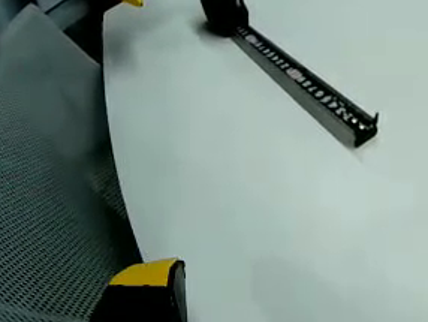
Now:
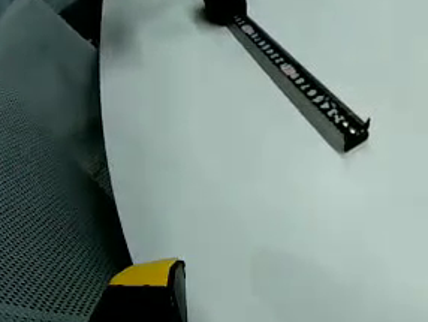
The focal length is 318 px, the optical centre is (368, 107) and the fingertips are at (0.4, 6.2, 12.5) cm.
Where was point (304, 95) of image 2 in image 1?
[312, 96]
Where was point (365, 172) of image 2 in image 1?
[375, 167]
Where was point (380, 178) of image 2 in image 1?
[389, 175]
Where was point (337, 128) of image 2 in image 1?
[346, 124]
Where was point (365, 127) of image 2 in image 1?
[374, 123]
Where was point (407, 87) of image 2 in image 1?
[411, 86]
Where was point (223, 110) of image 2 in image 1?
[231, 114]
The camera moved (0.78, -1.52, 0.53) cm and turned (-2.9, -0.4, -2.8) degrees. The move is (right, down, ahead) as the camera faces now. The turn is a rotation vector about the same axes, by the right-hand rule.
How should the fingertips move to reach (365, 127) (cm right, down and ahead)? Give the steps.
Same point in image 1: (374, 123)
Lens distortion: small
With the camera's turn undone = (374, 123) rotated by (2.9, 0.4, 2.8) degrees = (376, 107)
Shift in y = 107 - 127 = -20 px
Pixels from centre = 107 - 107 = 0 px
Depth = (focal length · move down - pixels from centre · move ahead) / shift = (318 · (-1.52) - 0 · 0.53) / (-20) = (-483.36 - 0) / (-20) = -483.36 / (-20) = 24.2 cm
Right of the camera = (x - centre x) · depth / focal length = (365 - 368) · 24.2 / 318 = -0.2 cm
Down from the camera = (y - centre y) · depth / focal length = (127 - 107) · 24.2 / 318 = 1.5 cm
Offset = (right, down, depth) - fingertips = (-0.2, 1.5, 24.2) - (0.4, 6.2, 12.5) = (-0.6, -4.7, 11.7) cm
Would the fingertips close on that exact spot? no
